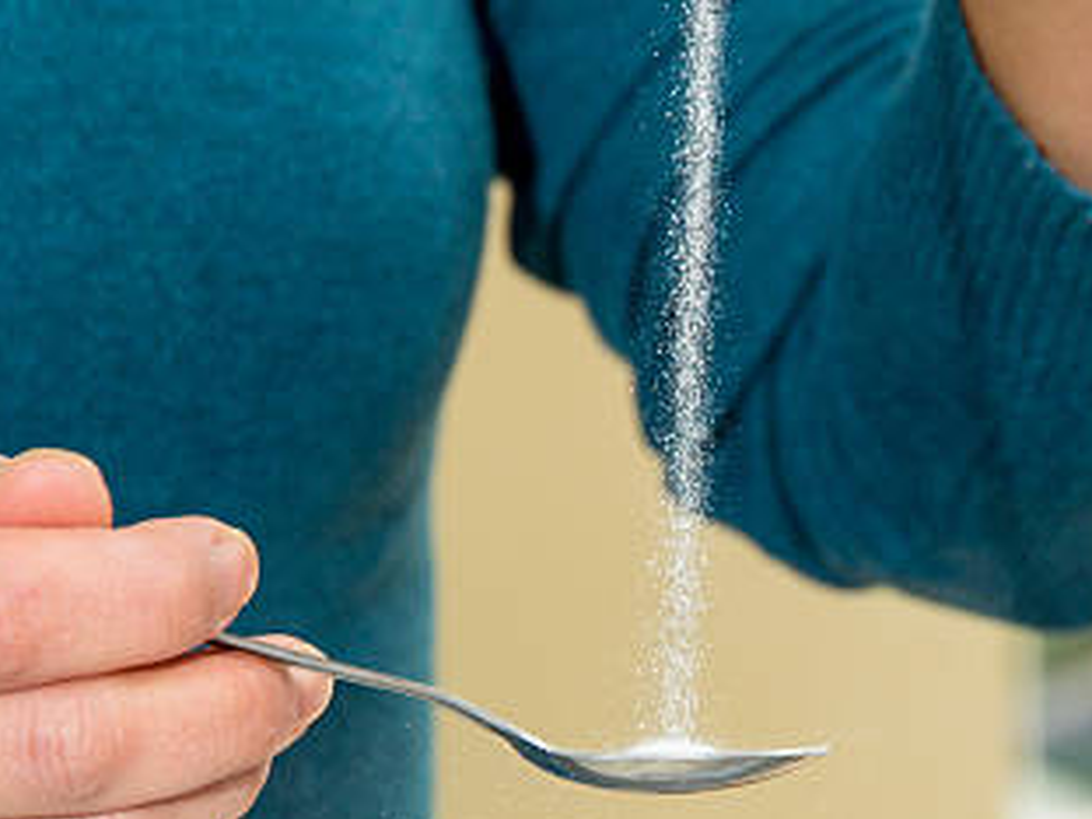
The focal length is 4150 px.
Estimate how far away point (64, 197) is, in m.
0.79
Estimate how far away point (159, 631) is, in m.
0.61
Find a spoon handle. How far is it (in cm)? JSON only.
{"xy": [369, 680], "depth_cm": 62.6}
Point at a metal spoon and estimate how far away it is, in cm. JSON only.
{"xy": [565, 761], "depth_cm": 66.0}
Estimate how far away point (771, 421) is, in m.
0.89
